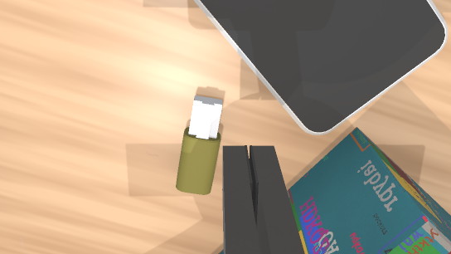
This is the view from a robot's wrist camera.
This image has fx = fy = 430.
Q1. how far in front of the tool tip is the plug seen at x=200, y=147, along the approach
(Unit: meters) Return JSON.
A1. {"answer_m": 0.036}

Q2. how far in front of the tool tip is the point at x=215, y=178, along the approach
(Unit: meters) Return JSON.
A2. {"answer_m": 0.049}

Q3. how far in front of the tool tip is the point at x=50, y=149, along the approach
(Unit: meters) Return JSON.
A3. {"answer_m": 0.050}

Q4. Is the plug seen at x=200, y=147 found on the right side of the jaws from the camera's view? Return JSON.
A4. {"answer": false}

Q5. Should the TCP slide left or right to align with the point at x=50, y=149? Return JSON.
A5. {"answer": "left"}

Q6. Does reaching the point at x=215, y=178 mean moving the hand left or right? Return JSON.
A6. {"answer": "left"}

